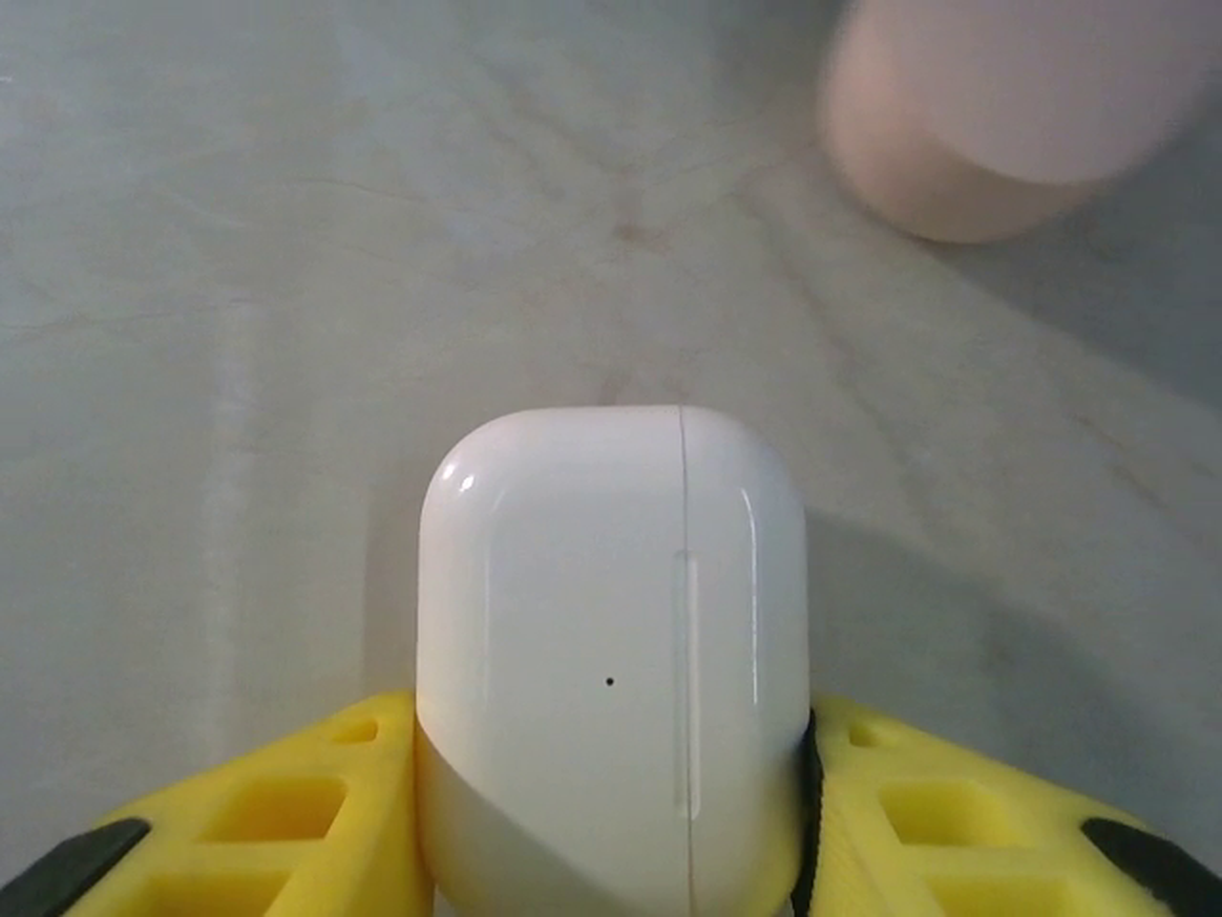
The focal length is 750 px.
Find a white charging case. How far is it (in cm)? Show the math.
Pixel: (613, 667)
Edge pixels: (417, 661), (808, 661)
Apparent size = 808 - 417 = 391 px
Physical size: about 4.2 cm
Depth = focal length * physical size / apparent size = 750 * 4.2 / 391 = 8.1 cm
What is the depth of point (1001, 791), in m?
0.069
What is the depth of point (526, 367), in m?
0.103
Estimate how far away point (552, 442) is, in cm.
8.2
